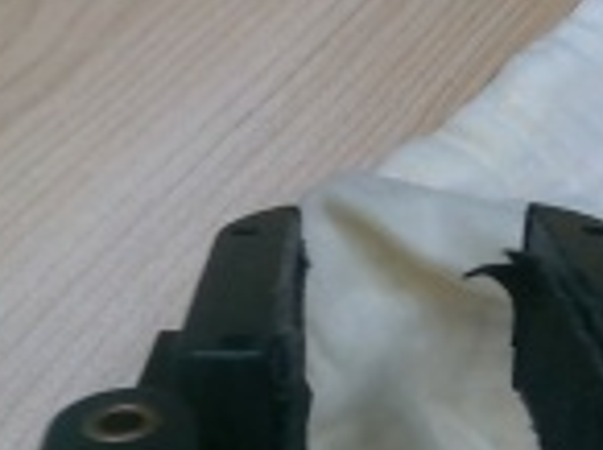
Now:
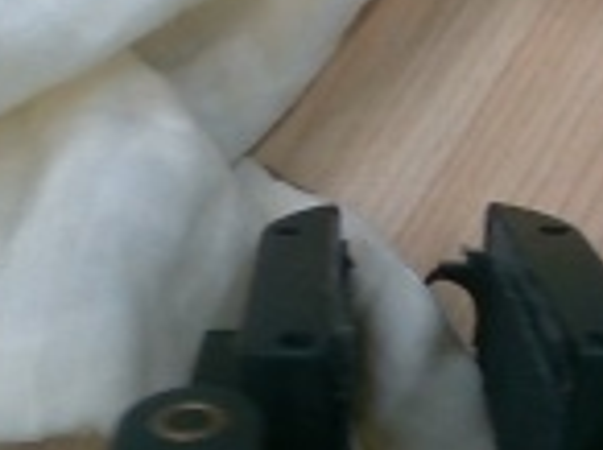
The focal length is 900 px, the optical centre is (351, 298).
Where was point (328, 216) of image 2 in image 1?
on the gripper
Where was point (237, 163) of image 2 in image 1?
out of view
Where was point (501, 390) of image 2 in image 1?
on the gripper
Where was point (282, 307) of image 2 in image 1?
on the gripper
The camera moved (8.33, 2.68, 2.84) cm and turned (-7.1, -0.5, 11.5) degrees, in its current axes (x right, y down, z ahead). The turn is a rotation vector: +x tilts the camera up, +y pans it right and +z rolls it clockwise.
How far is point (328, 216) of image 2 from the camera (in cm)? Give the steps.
Match in image 1: it moves with the camera, so can't triangulate
Depth: about 9.8 cm
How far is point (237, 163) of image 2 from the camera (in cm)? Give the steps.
Match in image 1: out of view, so can't triangulate
Depth: about 11.0 cm
